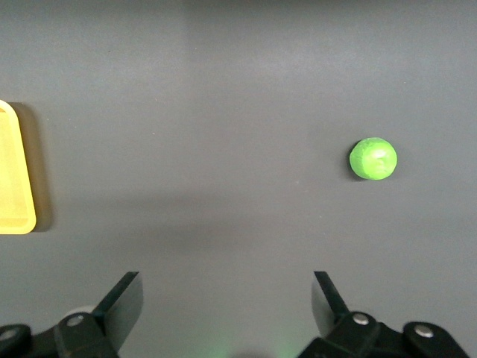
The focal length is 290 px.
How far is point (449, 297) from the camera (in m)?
0.607
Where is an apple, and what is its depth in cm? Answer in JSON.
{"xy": [373, 159], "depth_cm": 47.2}
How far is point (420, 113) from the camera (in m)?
0.520
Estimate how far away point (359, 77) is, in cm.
50.9
